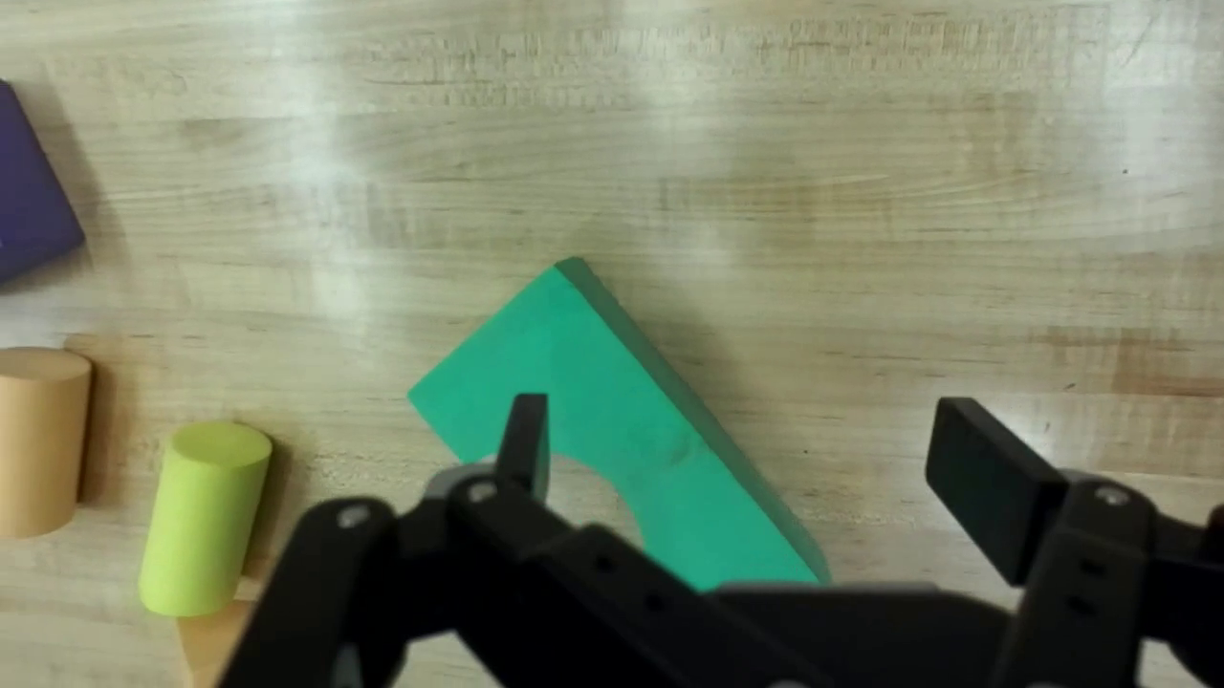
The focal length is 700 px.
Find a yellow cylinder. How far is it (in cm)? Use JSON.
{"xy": [207, 521], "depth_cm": 29.1}
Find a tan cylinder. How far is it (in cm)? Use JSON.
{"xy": [38, 443], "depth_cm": 30.4}
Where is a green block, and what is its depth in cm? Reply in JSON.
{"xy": [613, 383], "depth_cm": 24.3}
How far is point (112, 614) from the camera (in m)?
0.36
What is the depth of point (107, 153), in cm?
30.3
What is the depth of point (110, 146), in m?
0.30
